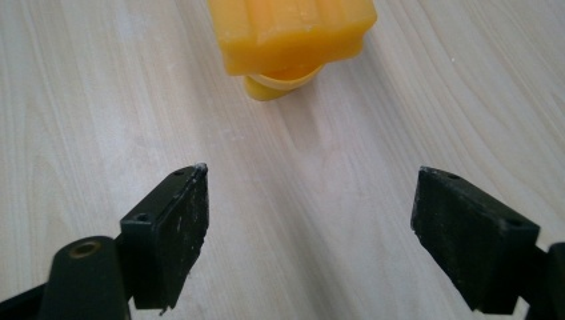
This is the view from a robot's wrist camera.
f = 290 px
What's the range from the camera to the surface at (379, 188) in millimeters?
193 millimetres
From this vantage point, how far off is the surface at (216, 207) in millimeters?
187 millimetres
Determine whether the surface at (453, 136) or the surface at (499, 234) is closer to the camera.
the surface at (499, 234)
At what distance from the camera does the surface at (536, 92) appear in millimeters?
214 millimetres
Taking 300 millimetres as the threshold, is the surface at (431, 35) beyond it from the camera?
no
Give me the range from the camera to the surface at (244, 259). I need it in millimeters.
179 millimetres
